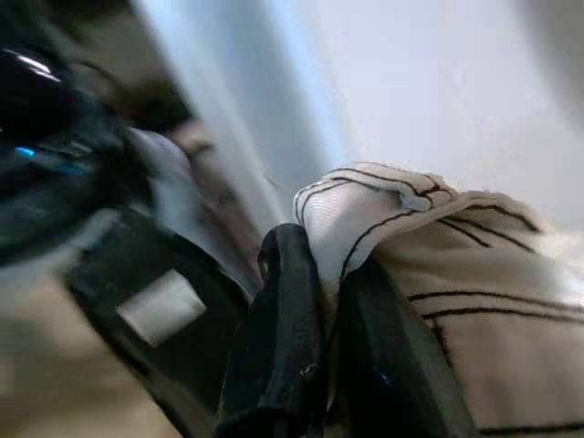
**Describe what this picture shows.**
Black gripper fingers pinch a piece of pale fabric with dark stitched lines in front of a white surface, with blurry dark equipment on the left.

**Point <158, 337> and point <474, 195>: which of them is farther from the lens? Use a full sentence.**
As for point <158, 337> and point <474, 195>, the farther away is point <158, 337>.

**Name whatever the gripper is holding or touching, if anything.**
Pale fabric with dark stitching

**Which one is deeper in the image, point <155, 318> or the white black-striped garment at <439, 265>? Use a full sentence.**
Depth comparison of the white black-striped garment at <439, 265> and point <155, 318>: the farther is point <155, 318>.

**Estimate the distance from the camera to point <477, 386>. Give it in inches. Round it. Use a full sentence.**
The distance between the camera and point <477, 386> comes out to 3 in.

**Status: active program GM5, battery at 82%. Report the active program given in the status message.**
The active program is GM5.

